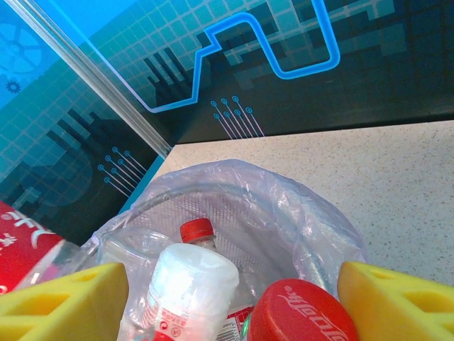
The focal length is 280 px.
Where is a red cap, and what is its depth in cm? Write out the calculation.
Position in the image: (295, 310)
Opposite edges: (254, 310), (345, 310)
Apparent size = 345 − 254 = 91 px
Actual size ≈ 2.9 cm
Depth = focal length × actual size / apparent size = 280 × 2.9 / 91 = 8.9 cm
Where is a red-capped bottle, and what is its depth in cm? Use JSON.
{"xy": [197, 232], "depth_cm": 24.6}
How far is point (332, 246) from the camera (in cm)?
13.4
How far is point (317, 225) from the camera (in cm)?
14.2
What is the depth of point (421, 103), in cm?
47.4
